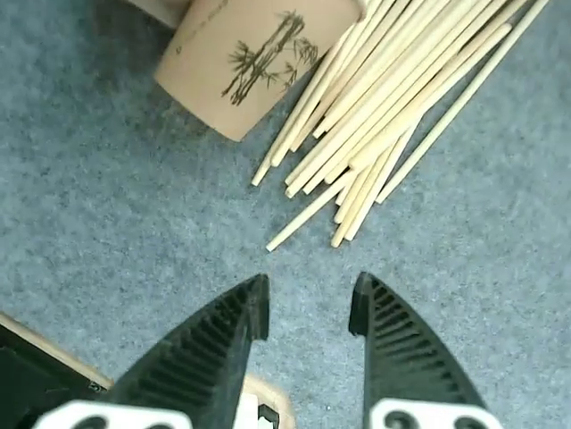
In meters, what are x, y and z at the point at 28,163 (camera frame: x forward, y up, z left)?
(0.229, 0.029, 0.152)

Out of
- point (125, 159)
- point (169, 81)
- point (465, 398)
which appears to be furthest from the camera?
point (125, 159)

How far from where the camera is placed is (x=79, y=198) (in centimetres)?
23.5

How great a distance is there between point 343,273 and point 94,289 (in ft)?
0.500

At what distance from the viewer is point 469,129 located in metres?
0.255

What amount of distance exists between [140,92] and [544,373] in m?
0.327

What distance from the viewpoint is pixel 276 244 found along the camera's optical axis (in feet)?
0.808

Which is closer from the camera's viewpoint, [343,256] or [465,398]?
[465,398]

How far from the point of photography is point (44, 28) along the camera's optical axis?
0.221 meters

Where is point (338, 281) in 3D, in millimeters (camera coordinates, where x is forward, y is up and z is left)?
(259, -43, -27)

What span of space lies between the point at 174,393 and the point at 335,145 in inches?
7.10

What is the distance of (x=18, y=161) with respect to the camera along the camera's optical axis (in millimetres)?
228

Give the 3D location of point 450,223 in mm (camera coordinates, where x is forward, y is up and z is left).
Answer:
(262, -6, -100)

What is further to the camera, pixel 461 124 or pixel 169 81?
pixel 461 124

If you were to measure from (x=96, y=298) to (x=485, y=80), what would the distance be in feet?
0.897

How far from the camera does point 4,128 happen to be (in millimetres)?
225

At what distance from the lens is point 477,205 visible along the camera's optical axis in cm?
26.3

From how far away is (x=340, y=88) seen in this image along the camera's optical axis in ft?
0.781

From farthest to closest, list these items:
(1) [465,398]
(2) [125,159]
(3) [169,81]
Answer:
(2) [125,159] → (3) [169,81] → (1) [465,398]

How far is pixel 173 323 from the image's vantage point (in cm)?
25.1

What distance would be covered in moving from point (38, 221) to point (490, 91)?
0.283m

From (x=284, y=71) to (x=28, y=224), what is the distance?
172 millimetres
